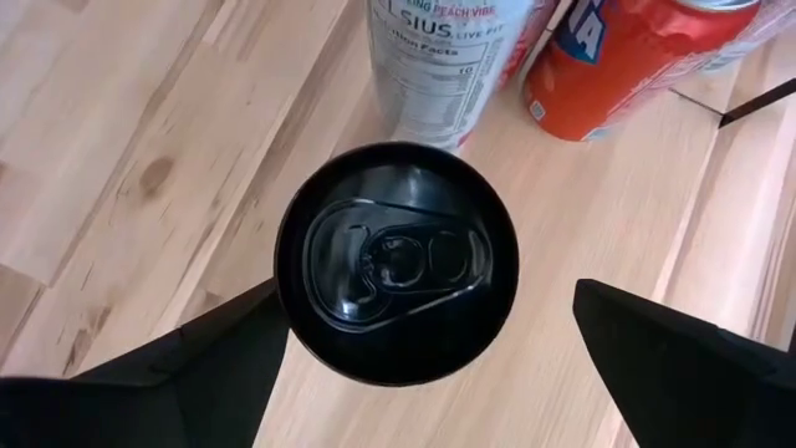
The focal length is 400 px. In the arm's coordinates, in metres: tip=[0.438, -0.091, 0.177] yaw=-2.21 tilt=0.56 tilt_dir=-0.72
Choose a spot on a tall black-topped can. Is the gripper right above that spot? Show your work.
Tall black-topped can: at (397, 260)
Spot straight below the gripper: (445, 293)
Error right in the picture ≈ -0.014 m
Error up in the picture ≈ 0.008 m
Picture right, in the arm's axes = (cos(yaw), sin(yaw)) = (cos(-2.21), sin(-2.21)) = (-0.597, -0.803)
Picture up, in the arm's axes = (-sin(yaw), cos(yaw)) = (0.803, -0.597)
Move = error right × picture right + error up × picture up = -0.014 × (-0.597, -0.803) + 0.008 × (0.803, -0.597) = (0.015, 0.006) m
New position = tip + move = (0.438, -0.091) + (0.015, 0.006) = (0.453, -0.085) m
Distance to move = √(0.015² + 0.006²) = 0.016 m
Lined up (within 0.02 m)? 0.016 < 0.02, so yes
